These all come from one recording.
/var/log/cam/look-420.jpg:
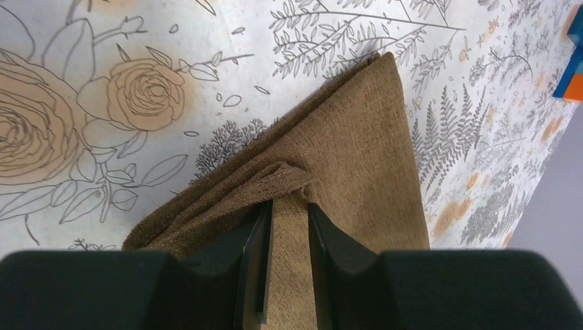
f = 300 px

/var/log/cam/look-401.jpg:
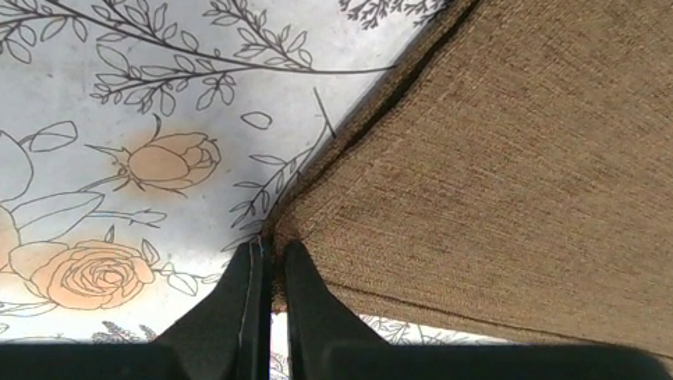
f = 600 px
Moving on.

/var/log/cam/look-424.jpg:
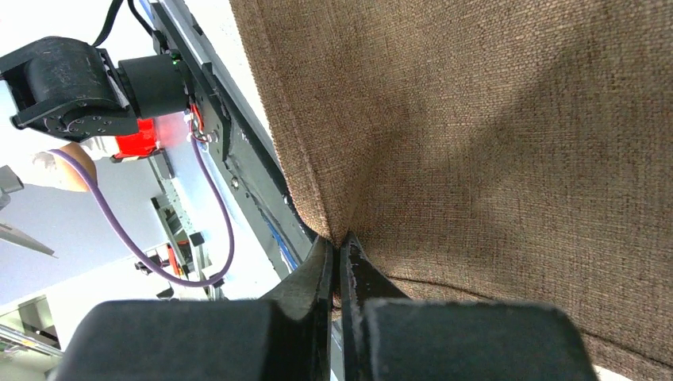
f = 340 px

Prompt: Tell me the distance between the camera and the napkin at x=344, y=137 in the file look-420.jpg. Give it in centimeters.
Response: Roughly 16.2 cm.

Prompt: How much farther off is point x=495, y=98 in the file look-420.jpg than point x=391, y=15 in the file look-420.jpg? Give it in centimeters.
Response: Roughly 12.7 cm.

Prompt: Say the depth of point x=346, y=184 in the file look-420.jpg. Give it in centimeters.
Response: Roughly 18.0 cm.

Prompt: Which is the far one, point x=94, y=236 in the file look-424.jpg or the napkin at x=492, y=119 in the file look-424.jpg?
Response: Point x=94, y=236 in the file look-424.jpg.

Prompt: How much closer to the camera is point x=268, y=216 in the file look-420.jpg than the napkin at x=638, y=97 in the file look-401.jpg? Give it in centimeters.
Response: 2.4 cm.

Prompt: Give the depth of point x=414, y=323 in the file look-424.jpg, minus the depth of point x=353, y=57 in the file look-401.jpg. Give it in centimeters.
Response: -8.9 cm.

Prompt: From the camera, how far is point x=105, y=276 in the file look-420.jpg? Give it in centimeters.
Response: Roughly 3.2 cm.

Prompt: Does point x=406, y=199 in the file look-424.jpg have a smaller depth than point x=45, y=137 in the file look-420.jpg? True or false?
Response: False.

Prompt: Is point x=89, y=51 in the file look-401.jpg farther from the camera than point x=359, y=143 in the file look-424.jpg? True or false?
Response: False.

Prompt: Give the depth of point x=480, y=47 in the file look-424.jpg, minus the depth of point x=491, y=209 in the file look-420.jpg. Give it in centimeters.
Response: -32.6 cm.

